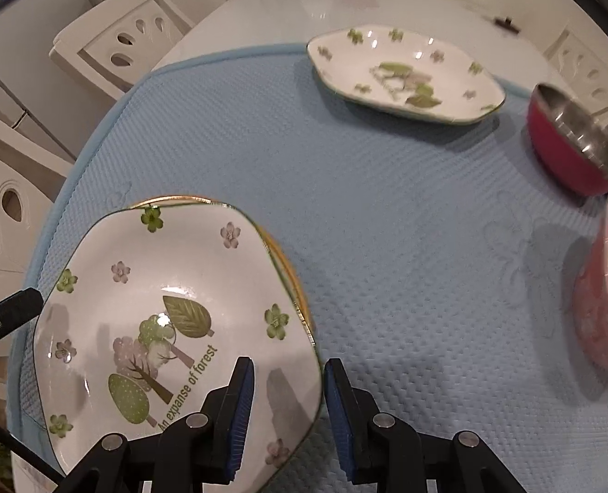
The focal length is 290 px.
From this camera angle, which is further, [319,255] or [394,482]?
[319,255]

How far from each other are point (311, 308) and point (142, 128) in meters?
0.25

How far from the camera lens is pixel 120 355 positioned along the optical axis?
0.418 feet

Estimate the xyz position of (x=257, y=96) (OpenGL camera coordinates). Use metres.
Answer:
(-0.041, 0.145, -0.241)

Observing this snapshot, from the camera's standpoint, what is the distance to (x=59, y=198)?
0.721 feet

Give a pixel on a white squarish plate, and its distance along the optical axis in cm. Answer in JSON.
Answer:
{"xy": [133, 290], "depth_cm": 13.8}

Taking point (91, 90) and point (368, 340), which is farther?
point (91, 90)

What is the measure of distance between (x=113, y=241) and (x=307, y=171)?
0.13 meters

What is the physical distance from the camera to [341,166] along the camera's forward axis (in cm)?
19.6

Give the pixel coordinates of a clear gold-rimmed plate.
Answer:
(287, 267)

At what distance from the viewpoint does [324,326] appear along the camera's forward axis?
15.1cm

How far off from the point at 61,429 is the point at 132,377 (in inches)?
2.53

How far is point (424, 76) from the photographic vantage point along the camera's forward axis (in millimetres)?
236

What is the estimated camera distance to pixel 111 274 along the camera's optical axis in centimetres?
13.6

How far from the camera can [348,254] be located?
0.550 ft

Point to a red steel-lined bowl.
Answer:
(567, 151)

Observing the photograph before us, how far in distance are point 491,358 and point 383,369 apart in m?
0.07

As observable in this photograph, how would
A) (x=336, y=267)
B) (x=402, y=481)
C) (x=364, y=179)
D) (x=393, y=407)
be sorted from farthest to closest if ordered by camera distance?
(x=364, y=179) → (x=336, y=267) → (x=393, y=407) → (x=402, y=481)

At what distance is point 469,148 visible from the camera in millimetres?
199

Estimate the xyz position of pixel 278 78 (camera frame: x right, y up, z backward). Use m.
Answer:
(-0.023, 0.172, -0.252)
